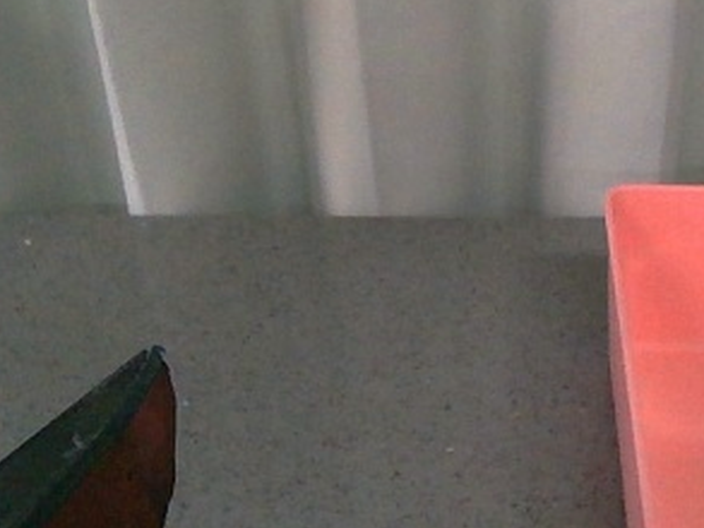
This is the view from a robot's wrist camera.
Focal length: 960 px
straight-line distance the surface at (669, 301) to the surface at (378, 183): 8.8 inches.
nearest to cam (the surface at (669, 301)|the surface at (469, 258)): The surface at (669, 301).
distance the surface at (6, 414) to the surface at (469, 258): 11.4 inches.
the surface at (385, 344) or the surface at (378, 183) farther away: The surface at (378, 183).
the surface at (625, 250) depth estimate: 20.4 inches.
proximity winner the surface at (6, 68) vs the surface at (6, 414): The surface at (6, 414).
